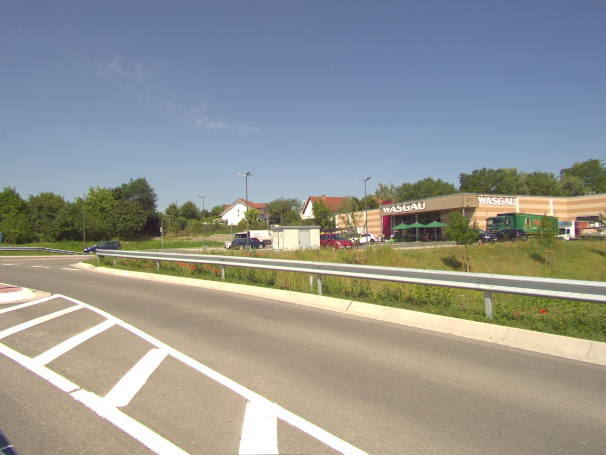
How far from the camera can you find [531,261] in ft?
115

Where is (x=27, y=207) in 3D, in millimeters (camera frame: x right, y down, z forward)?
(-56715, -3899, 73825)

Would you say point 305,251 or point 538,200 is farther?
point 538,200

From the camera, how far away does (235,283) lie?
38.1ft

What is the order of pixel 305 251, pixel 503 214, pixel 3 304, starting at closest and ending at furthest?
1. pixel 3 304
2. pixel 305 251
3. pixel 503 214

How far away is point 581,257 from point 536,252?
5084mm

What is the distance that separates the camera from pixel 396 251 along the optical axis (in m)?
29.9

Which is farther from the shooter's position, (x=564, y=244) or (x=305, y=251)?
(x=564, y=244)

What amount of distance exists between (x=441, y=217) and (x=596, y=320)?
1654 inches

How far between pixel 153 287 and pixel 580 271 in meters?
37.3

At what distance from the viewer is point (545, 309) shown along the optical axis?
2195cm

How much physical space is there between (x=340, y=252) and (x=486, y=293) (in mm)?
21100

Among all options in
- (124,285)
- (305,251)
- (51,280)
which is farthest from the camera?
(305,251)

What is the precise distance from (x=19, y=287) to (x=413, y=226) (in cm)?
5542

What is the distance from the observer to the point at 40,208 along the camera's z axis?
2873 inches

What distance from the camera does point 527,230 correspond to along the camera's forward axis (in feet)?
158

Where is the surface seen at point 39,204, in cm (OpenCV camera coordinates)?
(-5354, -446, 7283)

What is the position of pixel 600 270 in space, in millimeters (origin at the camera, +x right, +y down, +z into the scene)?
(26250, 3740, 35606)

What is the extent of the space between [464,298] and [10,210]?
265 feet

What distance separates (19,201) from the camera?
7245 cm

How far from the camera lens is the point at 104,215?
7355 centimetres

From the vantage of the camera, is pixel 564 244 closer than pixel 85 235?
Yes

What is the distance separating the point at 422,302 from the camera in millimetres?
22521
